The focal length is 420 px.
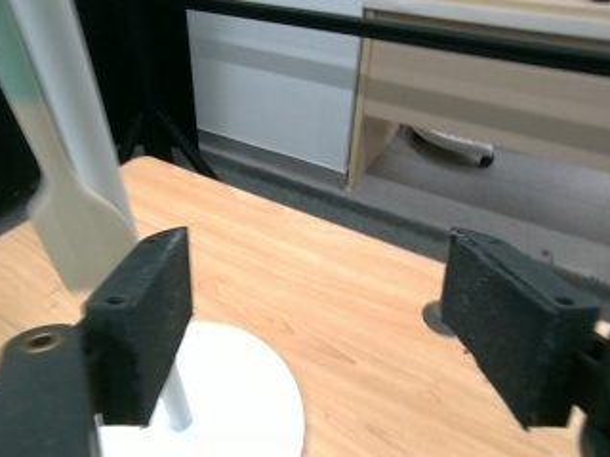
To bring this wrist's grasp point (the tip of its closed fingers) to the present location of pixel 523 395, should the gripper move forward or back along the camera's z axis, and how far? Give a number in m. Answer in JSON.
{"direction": "back", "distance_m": 0.037}

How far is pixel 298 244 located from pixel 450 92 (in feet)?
3.426

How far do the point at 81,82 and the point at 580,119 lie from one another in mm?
1411

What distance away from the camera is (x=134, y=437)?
336 millimetres

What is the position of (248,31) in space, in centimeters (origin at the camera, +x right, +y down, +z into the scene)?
(-20.7, -72.0, 149.8)

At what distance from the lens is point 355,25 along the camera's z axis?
1.013 meters

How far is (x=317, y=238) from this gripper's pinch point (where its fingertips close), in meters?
0.443

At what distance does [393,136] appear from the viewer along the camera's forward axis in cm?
212.4

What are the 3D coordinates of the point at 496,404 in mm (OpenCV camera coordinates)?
(175, 162, 387)

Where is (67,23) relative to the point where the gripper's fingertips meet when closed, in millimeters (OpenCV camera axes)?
(-89, -81, 32)

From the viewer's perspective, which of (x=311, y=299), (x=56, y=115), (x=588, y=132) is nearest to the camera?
(x=56, y=115)

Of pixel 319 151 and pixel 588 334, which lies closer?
pixel 588 334

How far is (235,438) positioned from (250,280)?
0.622 feet

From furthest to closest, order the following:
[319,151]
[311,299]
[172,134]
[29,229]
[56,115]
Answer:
1. [319,151]
2. [172,134]
3. [29,229]
4. [311,299]
5. [56,115]

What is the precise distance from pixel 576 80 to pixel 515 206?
620 mm

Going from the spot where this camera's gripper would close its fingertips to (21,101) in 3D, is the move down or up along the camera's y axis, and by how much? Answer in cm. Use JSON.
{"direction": "up", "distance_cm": 4.4}

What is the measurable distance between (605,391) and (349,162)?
161.5 centimetres

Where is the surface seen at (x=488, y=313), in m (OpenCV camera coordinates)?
(0.037, 0.017, 0.085)

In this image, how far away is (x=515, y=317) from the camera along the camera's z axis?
0.077m

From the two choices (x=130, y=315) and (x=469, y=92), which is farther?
(x=469, y=92)

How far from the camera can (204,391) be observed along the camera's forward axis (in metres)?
0.370

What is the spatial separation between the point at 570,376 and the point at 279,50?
157.5 centimetres

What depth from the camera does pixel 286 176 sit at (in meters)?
1.814

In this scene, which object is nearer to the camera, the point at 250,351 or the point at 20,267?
the point at 250,351

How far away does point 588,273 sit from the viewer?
1.426m

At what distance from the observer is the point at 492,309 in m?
0.084

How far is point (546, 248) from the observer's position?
4.965 feet
